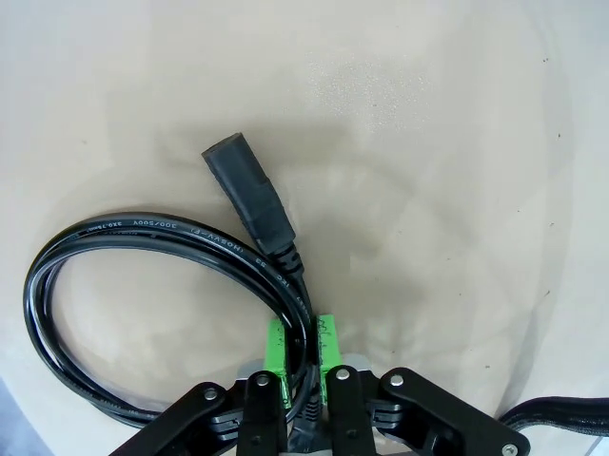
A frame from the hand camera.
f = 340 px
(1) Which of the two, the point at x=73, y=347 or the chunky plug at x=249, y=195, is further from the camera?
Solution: point at x=73, y=347
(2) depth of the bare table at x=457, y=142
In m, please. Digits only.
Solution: 0.13
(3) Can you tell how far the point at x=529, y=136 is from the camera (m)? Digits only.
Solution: 0.13
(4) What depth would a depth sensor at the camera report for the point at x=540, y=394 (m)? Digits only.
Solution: 0.20
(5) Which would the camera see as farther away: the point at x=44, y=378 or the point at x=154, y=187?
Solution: point at x=44, y=378
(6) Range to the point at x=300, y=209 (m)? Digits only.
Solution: 0.14
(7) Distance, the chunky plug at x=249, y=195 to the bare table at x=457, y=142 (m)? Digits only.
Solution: 0.09
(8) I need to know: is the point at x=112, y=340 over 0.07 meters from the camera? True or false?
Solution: True
